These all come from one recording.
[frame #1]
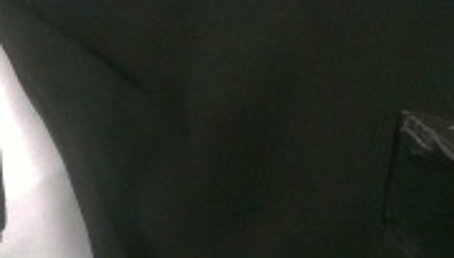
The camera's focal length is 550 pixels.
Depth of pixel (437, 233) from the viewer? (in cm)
8.6 cm
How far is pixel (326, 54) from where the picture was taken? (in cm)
15.9 cm
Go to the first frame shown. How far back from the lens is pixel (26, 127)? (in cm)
12.8 cm
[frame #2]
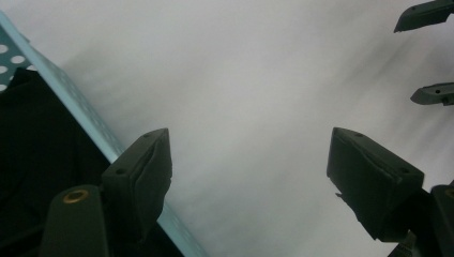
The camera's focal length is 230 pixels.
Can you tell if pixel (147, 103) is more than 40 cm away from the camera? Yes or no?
No
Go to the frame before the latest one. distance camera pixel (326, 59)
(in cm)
15.8 cm
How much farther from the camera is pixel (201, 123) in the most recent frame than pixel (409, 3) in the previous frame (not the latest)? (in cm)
6.8 cm
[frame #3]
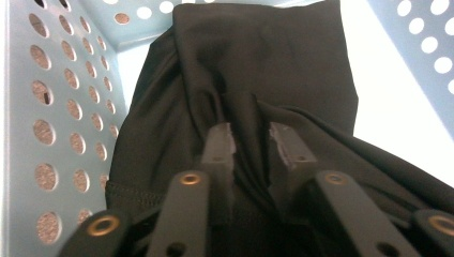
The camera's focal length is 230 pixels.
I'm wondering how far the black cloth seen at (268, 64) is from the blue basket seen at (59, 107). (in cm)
10.8 cm
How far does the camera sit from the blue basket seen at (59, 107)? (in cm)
8.7 cm
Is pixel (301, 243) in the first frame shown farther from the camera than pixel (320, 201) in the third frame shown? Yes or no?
Yes
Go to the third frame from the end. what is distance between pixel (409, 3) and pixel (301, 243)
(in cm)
8.1 cm
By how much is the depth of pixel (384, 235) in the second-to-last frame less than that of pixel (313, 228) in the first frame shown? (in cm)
7.1 cm
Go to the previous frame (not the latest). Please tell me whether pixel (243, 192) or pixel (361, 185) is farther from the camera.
Pixel (243, 192)
